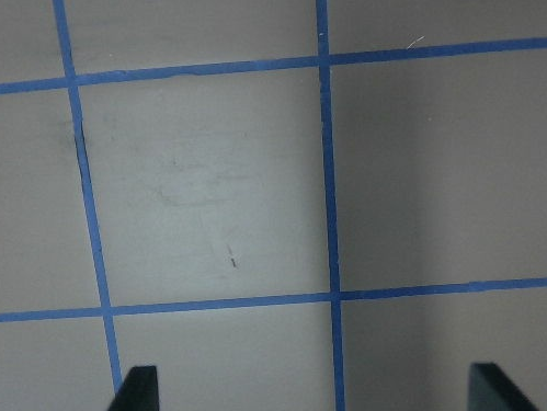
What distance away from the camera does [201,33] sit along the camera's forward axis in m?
0.468

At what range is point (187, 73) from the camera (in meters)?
0.477

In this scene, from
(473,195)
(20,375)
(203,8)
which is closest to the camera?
(203,8)

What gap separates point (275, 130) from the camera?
1.608 feet

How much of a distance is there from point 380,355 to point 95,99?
15.42 inches

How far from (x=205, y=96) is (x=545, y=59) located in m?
0.321

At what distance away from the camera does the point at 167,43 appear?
471 mm

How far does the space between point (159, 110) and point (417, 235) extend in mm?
283

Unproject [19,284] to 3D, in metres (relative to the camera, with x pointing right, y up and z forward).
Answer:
(-0.264, -0.082, 0.529)

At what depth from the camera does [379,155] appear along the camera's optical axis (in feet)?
1.625

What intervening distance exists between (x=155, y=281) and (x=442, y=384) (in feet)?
1.071

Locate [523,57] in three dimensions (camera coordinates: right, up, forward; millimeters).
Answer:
(233, 138, 473)

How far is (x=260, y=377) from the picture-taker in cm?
55.3

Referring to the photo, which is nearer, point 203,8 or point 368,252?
point 203,8

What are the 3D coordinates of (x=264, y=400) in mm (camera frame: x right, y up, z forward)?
(-10, -213, 560)

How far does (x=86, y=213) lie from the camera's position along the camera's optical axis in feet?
1.675

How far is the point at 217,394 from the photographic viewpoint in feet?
1.832

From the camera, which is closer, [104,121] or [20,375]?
[104,121]

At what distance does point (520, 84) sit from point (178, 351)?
435mm

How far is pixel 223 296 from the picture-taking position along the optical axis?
53.1 cm

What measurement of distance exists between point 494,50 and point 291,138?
0.676 ft

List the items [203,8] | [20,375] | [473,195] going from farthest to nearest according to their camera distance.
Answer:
[20,375]
[473,195]
[203,8]
